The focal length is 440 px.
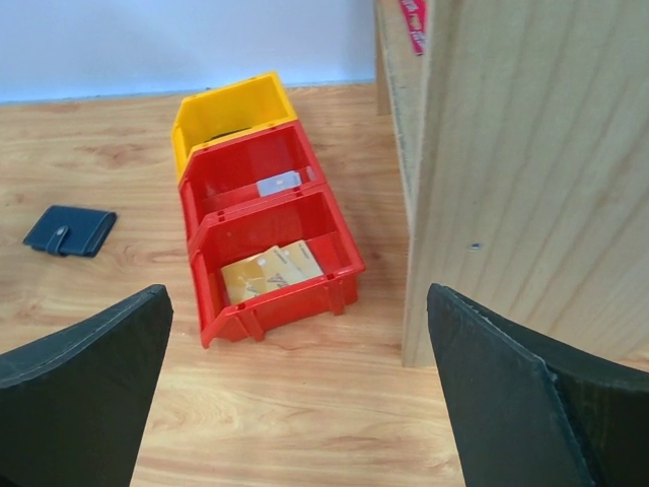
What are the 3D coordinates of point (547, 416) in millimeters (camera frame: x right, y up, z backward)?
(38, -29, -76)

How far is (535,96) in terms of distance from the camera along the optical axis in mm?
177

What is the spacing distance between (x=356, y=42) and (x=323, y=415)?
0.555m

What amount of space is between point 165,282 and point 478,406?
482mm

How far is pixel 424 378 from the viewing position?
0.430m

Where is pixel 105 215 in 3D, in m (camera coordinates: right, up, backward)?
(-0.300, 0.038, -0.578)

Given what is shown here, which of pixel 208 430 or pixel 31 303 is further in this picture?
pixel 31 303

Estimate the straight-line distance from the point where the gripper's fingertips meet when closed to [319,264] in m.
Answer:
0.364

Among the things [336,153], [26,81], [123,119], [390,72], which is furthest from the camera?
[26,81]

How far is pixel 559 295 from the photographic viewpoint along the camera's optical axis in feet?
1.032

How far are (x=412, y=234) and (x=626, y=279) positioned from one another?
0.492 feet

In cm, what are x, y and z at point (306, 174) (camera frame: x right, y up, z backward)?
(-2.4, 9.2, -58.0)

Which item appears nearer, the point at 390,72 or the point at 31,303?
the point at 390,72

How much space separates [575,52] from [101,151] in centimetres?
70.0

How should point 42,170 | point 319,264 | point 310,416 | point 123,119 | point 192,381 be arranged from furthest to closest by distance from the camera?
point 123,119 → point 42,170 → point 319,264 → point 192,381 → point 310,416

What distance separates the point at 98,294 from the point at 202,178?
0.647ft

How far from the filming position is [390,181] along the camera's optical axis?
58.3 cm

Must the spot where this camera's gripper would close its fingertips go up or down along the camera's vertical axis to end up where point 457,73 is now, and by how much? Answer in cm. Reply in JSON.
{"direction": "up", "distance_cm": 8.2}

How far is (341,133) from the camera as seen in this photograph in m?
0.646

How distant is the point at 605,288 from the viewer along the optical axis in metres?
0.305

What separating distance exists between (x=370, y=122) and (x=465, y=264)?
1.387 feet

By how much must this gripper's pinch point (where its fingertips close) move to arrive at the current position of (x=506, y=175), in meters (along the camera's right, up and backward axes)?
(0.102, 0.050, -0.066)

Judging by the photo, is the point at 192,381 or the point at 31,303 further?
the point at 31,303

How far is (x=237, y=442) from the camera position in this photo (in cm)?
41.2

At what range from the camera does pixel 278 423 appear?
1.377ft

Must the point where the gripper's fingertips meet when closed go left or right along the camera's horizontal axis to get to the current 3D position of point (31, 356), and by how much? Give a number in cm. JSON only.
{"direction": "left", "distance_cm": 4.1}

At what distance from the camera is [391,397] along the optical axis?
16.69 inches
